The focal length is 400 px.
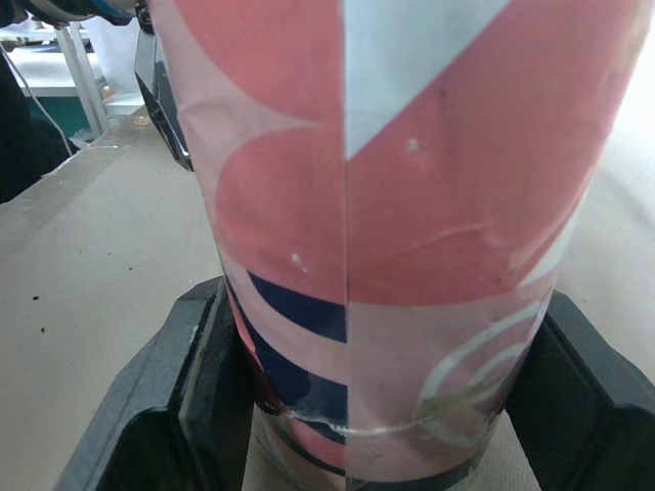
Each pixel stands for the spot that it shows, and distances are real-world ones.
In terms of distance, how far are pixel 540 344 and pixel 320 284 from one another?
1.67 inches

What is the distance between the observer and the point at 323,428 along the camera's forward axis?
0.206 ft

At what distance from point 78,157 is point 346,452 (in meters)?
0.203

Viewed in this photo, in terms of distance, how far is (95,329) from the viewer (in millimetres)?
109

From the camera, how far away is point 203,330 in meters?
0.066

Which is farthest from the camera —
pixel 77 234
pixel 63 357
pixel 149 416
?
pixel 77 234

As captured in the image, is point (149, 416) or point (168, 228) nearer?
point (149, 416)

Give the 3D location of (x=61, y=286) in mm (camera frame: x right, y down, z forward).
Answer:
(-84, 13, 124)

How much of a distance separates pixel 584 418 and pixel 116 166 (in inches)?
8.08

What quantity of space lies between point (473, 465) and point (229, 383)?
49 millimetres

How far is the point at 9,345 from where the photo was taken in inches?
4.12

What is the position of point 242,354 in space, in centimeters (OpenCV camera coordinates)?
(-1.5, 1.9, 7.1)

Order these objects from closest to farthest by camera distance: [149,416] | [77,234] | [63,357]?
[149,416], [63,357], [77,234]

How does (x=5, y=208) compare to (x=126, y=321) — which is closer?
(x=126, y=321)

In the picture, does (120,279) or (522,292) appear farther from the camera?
(120,279)

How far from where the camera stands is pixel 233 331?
0.068 metres

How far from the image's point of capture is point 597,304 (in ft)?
0.396

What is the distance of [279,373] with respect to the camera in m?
0.062

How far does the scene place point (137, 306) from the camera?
117 millimetres

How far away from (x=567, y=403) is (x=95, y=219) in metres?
0.164

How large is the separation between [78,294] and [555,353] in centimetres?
12.8

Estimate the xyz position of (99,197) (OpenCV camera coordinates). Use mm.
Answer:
(-98, -21, 169)

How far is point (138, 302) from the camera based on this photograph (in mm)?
119
